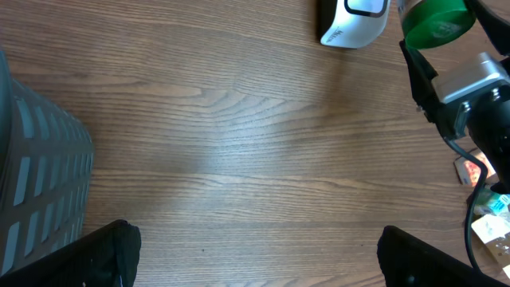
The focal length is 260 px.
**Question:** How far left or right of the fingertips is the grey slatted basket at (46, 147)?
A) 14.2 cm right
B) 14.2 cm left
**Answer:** B) 14.2 cm left

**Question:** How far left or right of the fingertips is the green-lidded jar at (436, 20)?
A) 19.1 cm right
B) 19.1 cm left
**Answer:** A) 19.1 cm right

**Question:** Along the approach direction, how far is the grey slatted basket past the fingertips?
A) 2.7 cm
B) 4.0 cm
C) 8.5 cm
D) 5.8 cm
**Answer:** C) 8.5 cm

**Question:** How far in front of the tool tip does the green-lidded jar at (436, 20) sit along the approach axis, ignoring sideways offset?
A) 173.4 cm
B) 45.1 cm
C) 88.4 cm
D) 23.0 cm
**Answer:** D) 23.0 cm

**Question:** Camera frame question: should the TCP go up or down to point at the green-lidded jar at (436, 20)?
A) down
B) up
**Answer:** B) up

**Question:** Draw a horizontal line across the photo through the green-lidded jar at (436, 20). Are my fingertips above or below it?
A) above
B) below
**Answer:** B) below

